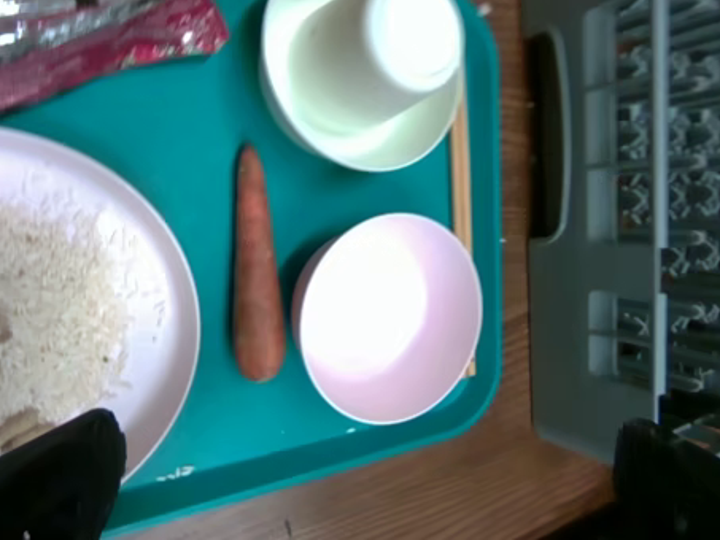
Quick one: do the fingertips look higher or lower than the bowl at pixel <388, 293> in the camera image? Lower
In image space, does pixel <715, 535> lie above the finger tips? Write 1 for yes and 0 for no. 0
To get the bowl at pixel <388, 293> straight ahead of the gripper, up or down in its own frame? Down
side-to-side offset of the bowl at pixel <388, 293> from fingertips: Right by 1.2 cm
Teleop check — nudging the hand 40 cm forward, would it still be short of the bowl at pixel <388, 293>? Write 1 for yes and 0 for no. 0
